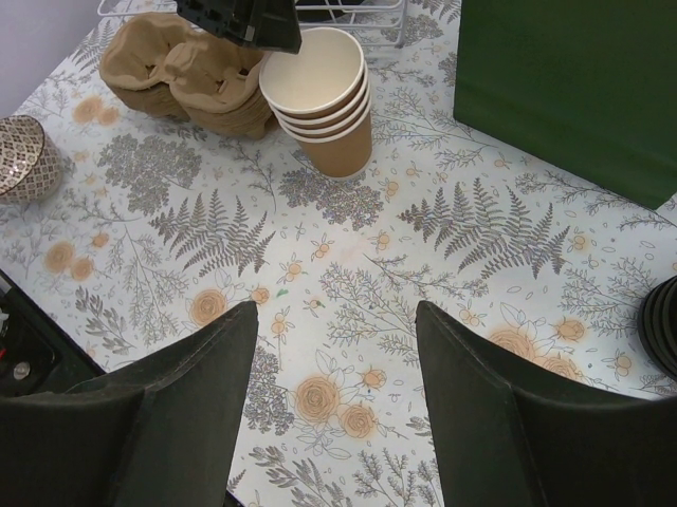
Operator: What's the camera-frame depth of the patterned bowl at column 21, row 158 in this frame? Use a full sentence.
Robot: The camera sees the patterned bowl at column 21, row 158 at a depth of 48.2 cm.
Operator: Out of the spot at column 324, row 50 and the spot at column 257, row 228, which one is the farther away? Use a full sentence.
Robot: Out of the spot at column 324, row 50 and the spot at column 257, row 228, the one further from the camera is the spot at column 257, row 228.
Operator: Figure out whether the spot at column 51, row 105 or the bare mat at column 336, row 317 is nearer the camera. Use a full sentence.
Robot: From the camera's viewpoint, the closer of the bare mat at column 336, row 317 and the spot at column 51, row 105 is the bare mat at column 336, row 317.
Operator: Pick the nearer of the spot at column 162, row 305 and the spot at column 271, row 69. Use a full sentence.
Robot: The nearer to the camera, of the spot at column 162, row 305 and the spot at column 271, row 69, is the spot at column 271, row 69.
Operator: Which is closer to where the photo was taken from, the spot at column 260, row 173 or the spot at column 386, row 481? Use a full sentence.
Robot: Of the spot at column 260, row 173 and the spot at column 386, row 481, nearest the camera position is the spot at column 386, row 481.
